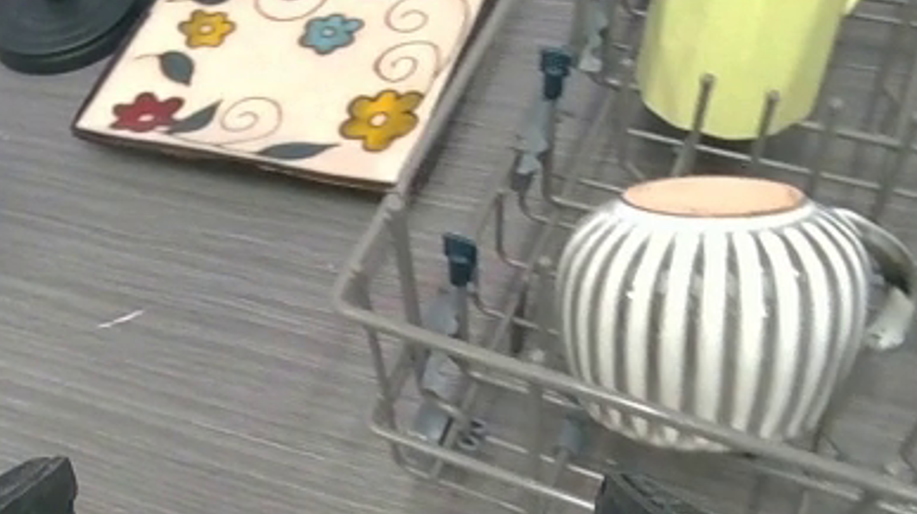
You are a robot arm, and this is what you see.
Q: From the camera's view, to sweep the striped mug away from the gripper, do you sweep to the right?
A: yes
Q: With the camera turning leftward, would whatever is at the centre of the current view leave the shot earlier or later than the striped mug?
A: later
